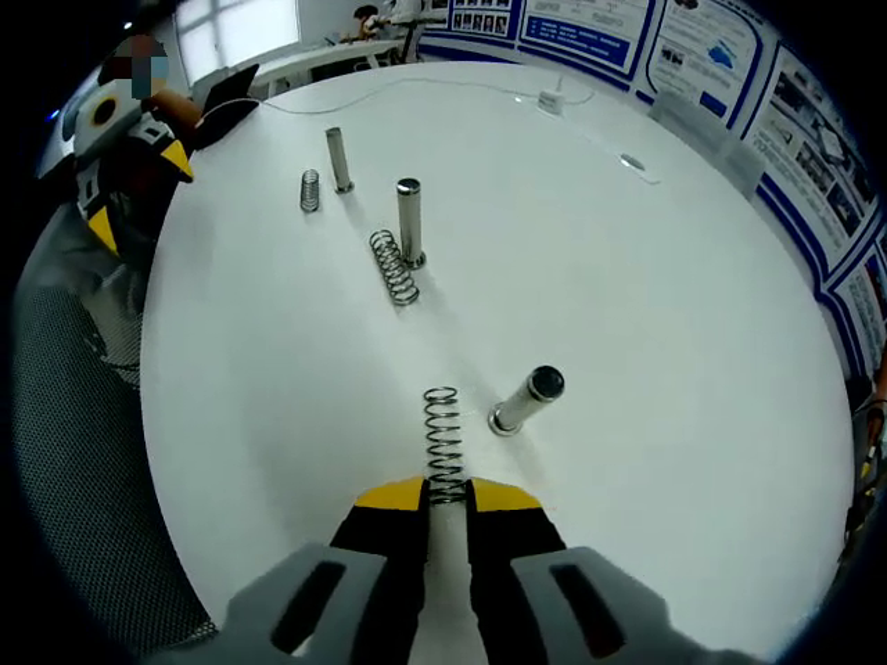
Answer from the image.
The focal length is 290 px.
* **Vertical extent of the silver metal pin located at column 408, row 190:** 58 millimetres
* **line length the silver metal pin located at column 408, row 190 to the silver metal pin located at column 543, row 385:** 106 millimetres
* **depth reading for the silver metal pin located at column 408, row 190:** 125 millimetres
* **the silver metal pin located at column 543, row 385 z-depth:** 84 millimetres
